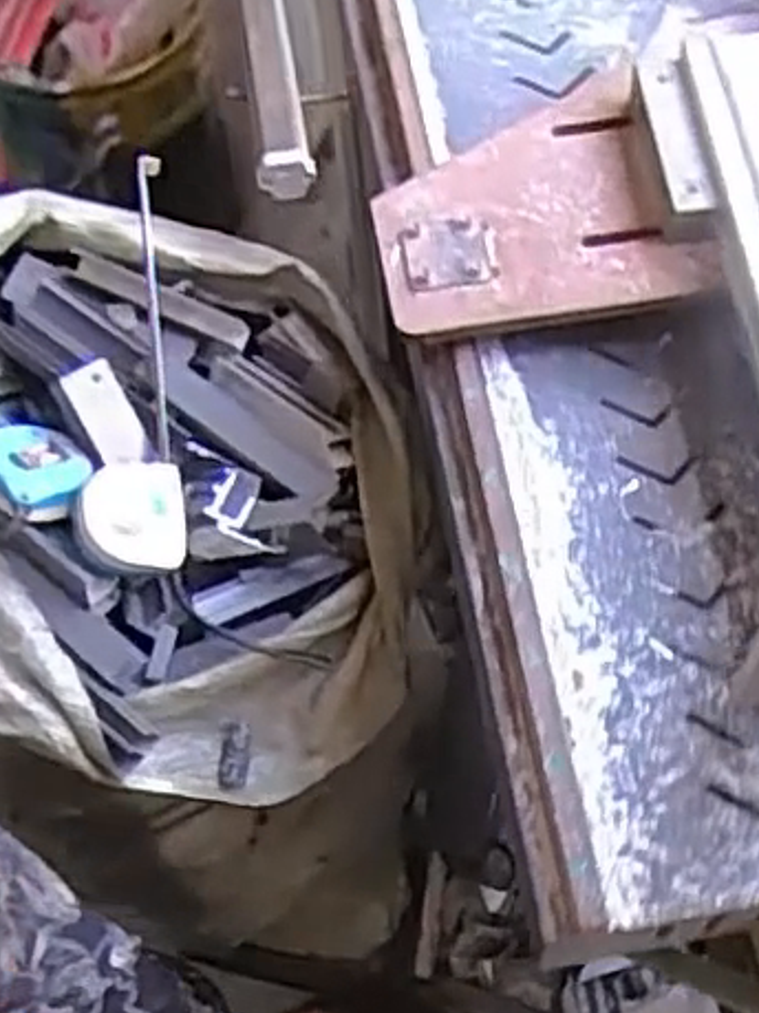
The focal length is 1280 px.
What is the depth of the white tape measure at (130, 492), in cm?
84.1
